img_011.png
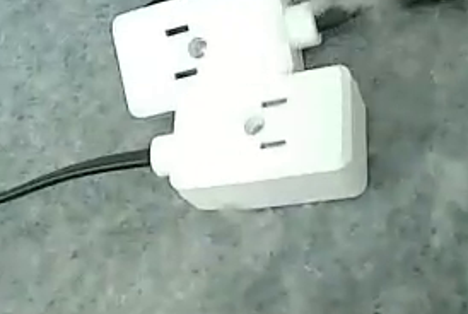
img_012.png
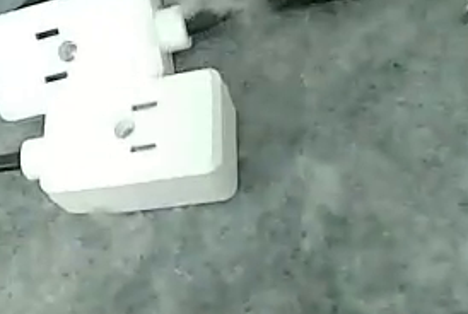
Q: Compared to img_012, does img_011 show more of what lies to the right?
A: No
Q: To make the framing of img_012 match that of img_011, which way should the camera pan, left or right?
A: Left
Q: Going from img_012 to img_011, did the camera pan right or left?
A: Left
